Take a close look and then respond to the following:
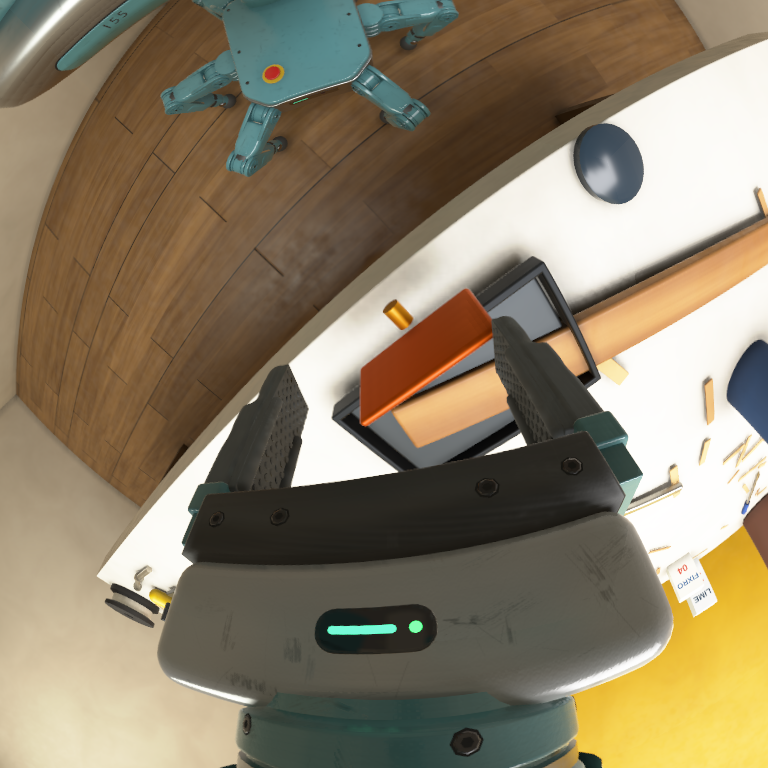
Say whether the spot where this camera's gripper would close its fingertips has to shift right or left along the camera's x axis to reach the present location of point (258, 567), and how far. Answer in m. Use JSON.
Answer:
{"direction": "left", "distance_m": 0.029}

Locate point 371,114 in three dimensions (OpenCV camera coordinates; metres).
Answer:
(-0.034, -0.730, 0.685)

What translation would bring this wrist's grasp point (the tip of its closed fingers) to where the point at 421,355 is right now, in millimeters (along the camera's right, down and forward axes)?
(16, -7, 24)

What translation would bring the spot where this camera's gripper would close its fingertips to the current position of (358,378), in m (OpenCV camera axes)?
(-0.026, 0.004, 0.122)

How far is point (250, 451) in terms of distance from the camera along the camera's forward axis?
10.3 cm

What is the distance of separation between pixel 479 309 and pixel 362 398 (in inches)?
3.30

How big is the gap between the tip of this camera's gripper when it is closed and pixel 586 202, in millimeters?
198

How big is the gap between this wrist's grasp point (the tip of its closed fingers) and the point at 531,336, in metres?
0.14

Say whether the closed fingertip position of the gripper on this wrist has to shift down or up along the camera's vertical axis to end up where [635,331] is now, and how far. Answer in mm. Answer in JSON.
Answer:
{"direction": "up", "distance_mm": 36}

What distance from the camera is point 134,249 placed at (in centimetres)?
85.8

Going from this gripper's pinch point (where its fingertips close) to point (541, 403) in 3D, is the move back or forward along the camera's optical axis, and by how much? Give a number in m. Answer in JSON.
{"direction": "back", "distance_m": 0.065}

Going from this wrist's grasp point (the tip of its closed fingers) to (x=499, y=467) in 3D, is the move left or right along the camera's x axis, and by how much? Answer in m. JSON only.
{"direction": "right", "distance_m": 0.019}

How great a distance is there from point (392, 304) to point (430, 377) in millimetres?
61

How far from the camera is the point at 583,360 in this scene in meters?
0.23

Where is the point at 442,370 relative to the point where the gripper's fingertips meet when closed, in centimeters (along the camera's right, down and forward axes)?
(2.4, 0.2, 0.8)

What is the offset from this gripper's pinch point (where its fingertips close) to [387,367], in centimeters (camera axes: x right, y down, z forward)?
(-0.2, -0.2, 4.3)

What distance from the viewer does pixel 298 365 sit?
10.56 inches

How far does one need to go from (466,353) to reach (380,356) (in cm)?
7.0

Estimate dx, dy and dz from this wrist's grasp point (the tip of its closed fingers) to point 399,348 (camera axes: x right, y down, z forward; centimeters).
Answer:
(0.5, -1.3, 4.7)

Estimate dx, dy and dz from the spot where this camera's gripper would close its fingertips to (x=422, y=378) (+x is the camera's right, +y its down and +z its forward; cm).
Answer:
(1.5, 0.5, 1.2)
